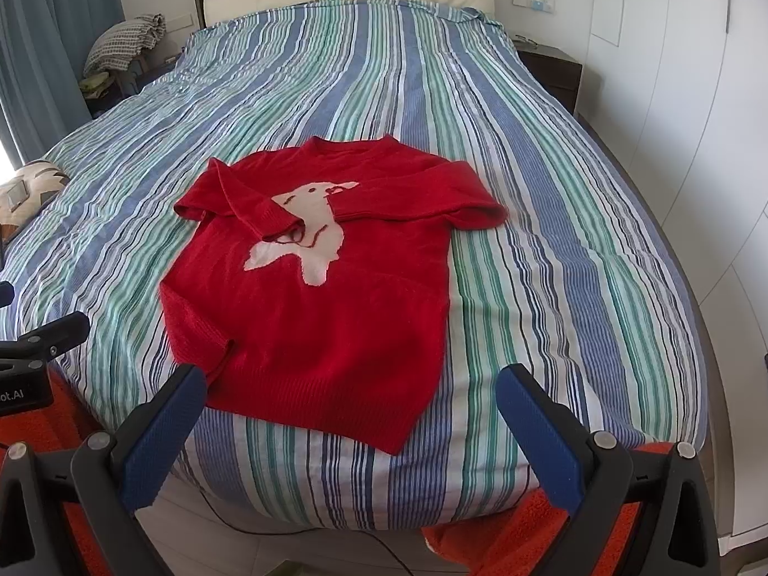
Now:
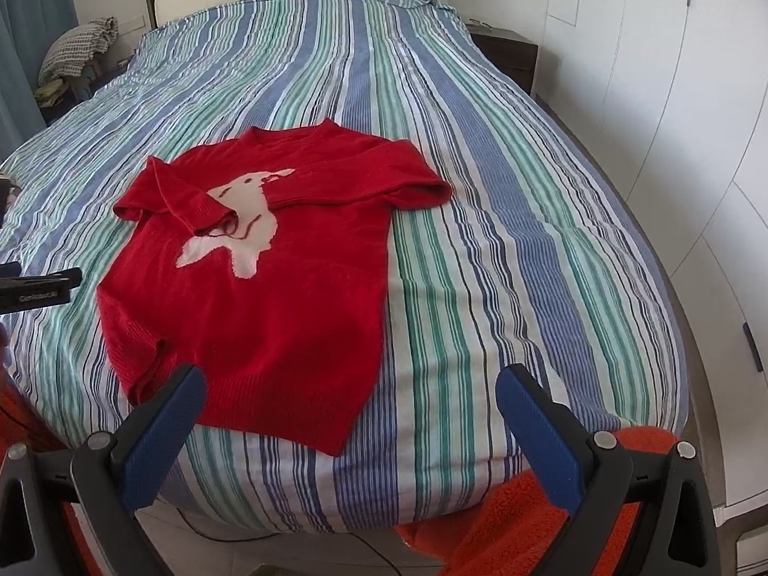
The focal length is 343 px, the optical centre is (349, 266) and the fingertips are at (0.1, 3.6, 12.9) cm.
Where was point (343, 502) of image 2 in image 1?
[393, 499]
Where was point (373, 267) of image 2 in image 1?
[436, 284]
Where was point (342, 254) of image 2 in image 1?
[406, 269]
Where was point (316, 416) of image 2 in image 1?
[379, 418]
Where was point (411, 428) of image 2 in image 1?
[463, 433]
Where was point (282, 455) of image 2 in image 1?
[343, 453]
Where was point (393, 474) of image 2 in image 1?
[443, 475]
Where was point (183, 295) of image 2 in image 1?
[251, 298]
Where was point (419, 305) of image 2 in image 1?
[476, 321]
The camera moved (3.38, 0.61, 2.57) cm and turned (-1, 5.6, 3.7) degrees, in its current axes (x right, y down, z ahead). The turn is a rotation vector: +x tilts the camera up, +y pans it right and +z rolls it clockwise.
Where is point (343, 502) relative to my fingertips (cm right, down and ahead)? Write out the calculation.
Match in image 1: (393, 499)
Lens distortion: too large to triangulate
Estimated depth: about 24.2 cm
Right of the camera: about -0.5 cm
Down from the camera: about 20.2 cm
From the fingertips = (right, down, depth) - fingertips = (-0.5, 20.2, 24.2) - (0.1, 3.6, 12.9) = (-0.6, 16.6, 11.3) cm
Between the fingers? no
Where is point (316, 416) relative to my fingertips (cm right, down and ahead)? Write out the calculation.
Match in image 1: (379, 418)
Lens distortion: too large to triangulate
Estimated depth: about 25.4 cm
Right of the camera: about -2.6 cm
Down from the camera: about 12.0 cm
From the fingertips = (right, down, depth) - fingertips = (-2.6, 12.0, 25.4) - (0.1, 3.6, 12.9) = (-2.7, 8.4, 12.5) cm
Between the fingers? no
